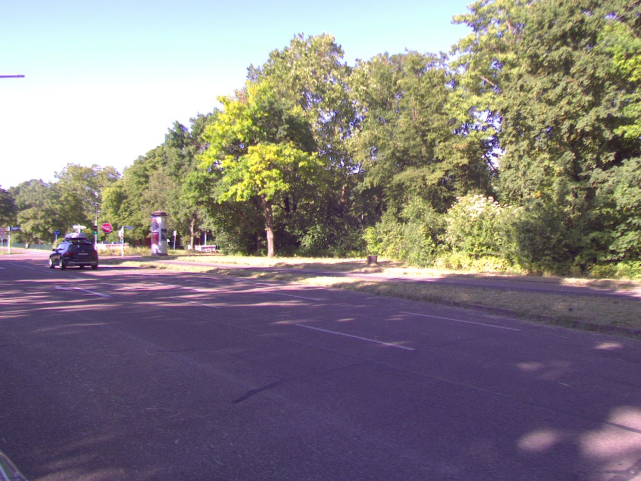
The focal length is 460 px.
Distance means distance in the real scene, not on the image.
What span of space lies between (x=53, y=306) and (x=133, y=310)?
2.18 m

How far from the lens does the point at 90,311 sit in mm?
10451

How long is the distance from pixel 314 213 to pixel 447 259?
26555 millimetres

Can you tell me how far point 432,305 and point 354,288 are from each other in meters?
3.94

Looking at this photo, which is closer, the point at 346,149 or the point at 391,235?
the point at 391,235

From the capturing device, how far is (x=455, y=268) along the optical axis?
21.6m

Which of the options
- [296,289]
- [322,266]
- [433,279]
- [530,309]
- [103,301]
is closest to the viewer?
[530,309]

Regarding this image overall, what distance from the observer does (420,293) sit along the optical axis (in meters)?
13.3

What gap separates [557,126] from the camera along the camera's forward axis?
15.7 m

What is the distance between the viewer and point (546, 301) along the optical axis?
34.0 ft

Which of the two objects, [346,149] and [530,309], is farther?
[346,149]

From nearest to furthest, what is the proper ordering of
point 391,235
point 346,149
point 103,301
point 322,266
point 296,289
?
point 103,301 → point 296,289 → point 322,266 → point 391,235 → point 346,149

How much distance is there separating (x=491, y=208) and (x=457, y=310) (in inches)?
556

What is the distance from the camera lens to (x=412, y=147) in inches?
1279

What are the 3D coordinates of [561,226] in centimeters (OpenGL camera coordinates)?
(915, 51, -1674)

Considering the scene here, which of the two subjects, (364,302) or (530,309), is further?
(364,302)

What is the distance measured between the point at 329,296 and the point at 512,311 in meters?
5.69

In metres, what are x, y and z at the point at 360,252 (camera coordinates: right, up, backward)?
(3.04, -0.89, -34.33)

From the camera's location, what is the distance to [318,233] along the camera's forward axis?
128 feet

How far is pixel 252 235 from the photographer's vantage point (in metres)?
38.1

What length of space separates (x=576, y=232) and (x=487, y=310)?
11.0 m

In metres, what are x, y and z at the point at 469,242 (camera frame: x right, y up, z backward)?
(7.02, -0.09, -21.07)

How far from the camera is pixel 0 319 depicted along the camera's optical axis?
31.2 ft
